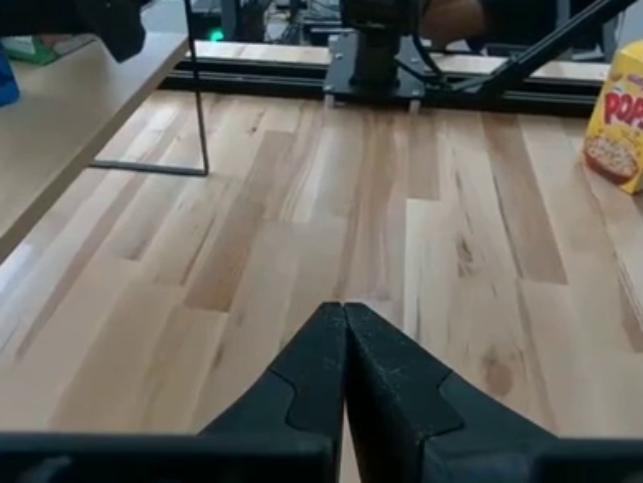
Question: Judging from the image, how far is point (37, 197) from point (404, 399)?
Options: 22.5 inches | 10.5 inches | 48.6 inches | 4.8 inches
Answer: 10.5 inches

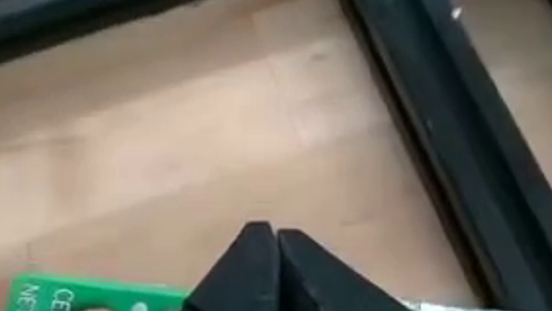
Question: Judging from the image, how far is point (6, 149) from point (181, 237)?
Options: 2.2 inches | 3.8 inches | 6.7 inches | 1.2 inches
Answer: 2.2 inches

